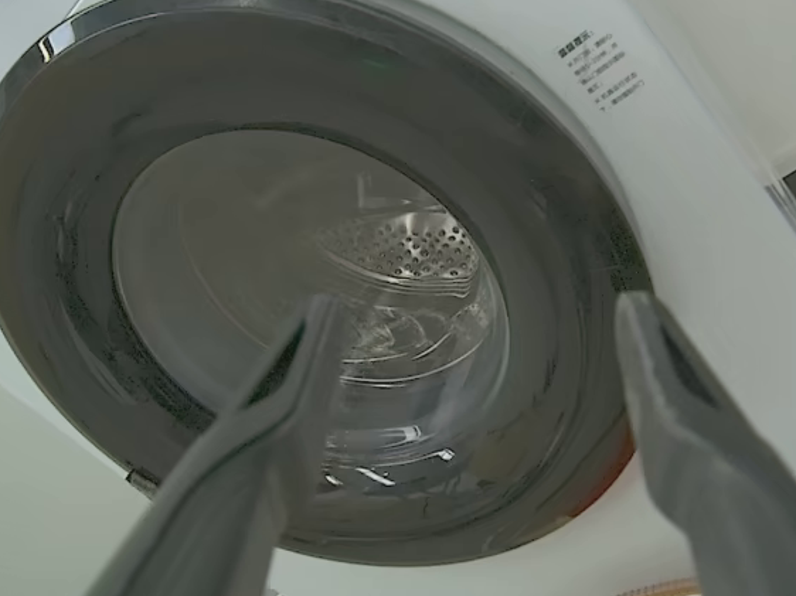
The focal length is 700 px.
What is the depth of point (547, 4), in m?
0.390
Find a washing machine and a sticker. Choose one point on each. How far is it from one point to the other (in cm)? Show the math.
Washing machine: at (238, 65), depth ~ 38.8 cm
Sticker: at (591, 54), depth ~ 40.1 cm
Offset in the image plane ~ 19.8 cm
Depth offset = 40.1 - 38.8 = 1.3 cm
Distance = sqrt(offset in the image plane**2 + depth offset**2) = sqrt(19.8**2 + 1.3**2) = 19.8 cm
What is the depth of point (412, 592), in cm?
71.0
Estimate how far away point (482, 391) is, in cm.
55.3
